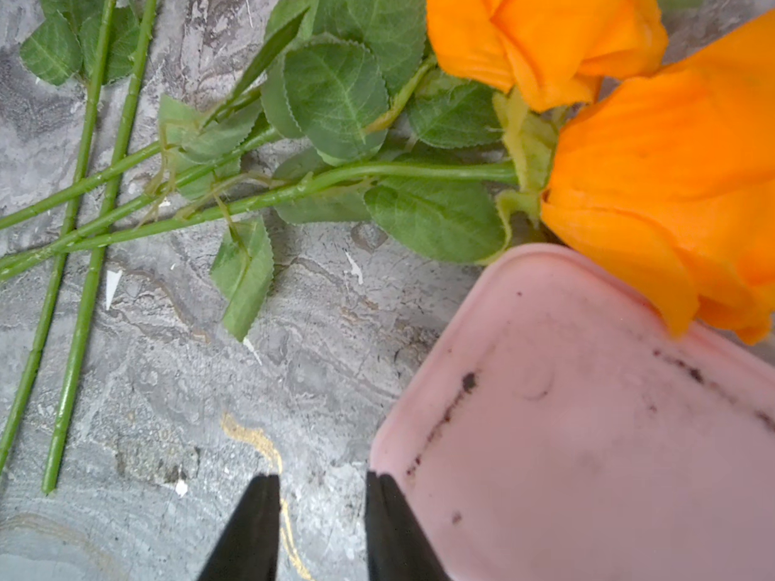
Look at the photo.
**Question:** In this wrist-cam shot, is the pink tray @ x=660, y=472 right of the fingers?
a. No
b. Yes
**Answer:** b

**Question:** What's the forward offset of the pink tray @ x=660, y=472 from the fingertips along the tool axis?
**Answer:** 8 millimeters

